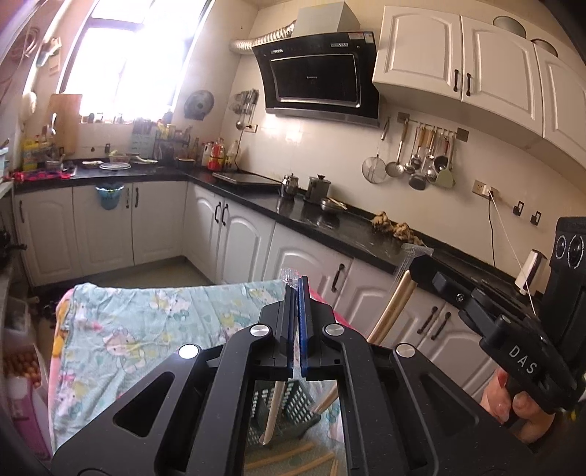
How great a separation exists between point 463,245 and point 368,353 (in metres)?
1.305

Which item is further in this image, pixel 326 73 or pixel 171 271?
pixel 171 271

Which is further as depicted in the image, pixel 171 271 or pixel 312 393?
pixel 171 271

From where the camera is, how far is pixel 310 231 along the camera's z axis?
2.946 ft

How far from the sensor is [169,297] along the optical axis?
0.543m

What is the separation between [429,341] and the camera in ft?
2.171

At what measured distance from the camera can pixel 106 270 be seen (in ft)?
3.659

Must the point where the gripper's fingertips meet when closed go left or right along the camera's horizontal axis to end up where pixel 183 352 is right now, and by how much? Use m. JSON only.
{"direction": "left", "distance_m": 0.038}

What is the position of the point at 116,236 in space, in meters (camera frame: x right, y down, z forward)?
(-1.119, 0.022, 1.114)

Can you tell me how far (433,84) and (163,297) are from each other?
1.323 meters

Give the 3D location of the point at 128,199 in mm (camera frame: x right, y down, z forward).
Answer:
(-1008, -208, 1106)

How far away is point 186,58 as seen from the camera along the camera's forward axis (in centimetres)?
141.5

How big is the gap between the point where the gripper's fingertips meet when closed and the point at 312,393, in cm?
39.6

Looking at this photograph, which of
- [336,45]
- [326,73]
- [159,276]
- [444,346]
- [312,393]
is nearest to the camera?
[312,393]

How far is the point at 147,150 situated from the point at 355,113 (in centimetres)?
160.4

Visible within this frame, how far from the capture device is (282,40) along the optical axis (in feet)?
3.405

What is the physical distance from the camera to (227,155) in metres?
1.799

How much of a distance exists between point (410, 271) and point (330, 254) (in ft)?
2.473

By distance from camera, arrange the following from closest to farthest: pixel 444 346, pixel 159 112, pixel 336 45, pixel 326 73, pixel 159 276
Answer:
pixel 444 346 < pixel 336 45 < pixel 326 73 < pixel 159 276 < pixel 159 112

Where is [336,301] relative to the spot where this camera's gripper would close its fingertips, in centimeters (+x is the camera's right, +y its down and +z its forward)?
(18.1, 24.5, 75.4)

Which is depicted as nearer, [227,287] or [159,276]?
[227,287]

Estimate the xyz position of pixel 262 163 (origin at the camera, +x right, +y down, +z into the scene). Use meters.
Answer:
(-0.242, -0.561, 1.749)

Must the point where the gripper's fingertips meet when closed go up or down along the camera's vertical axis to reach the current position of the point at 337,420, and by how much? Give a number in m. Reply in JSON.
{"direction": "down", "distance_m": 0.334}

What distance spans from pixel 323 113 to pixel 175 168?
45.04 inches

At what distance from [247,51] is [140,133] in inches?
48.00

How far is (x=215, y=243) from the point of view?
134.2 cm

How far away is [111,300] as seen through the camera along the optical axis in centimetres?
44.1
